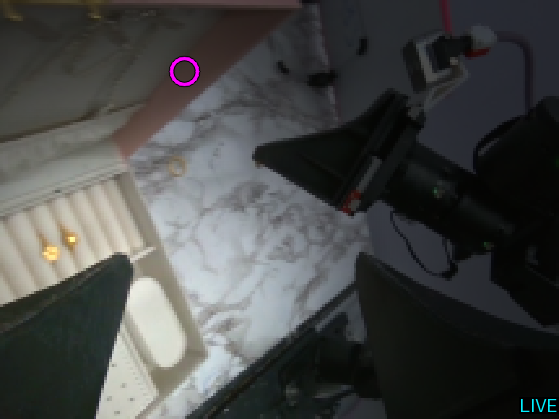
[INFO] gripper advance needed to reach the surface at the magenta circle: 11.1 cm.
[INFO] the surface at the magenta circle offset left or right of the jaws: Left 3.3 cm.
